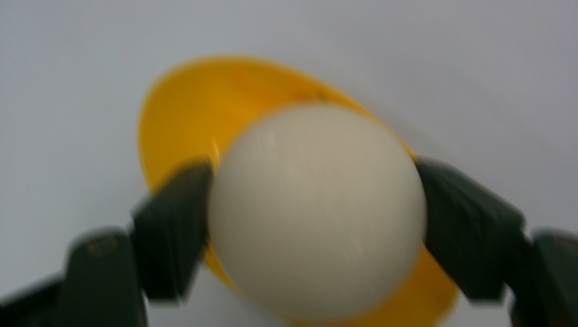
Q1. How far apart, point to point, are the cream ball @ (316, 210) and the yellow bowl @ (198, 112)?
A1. About 7.5 centimeters, straight-line.

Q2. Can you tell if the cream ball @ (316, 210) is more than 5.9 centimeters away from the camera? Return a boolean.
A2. true

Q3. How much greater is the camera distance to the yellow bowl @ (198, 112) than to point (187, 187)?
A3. 4.8 centimeters, approximately.

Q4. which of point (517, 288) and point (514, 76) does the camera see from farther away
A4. That would be point (514, 76).

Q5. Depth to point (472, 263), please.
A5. The depth is 6.9 centimeters.

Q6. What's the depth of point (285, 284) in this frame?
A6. 7.7 centimeters, roughly.

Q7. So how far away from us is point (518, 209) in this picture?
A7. 14.2 centimeters from the camera.

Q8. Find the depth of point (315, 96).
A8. About 11.7 centimeters from the camera.

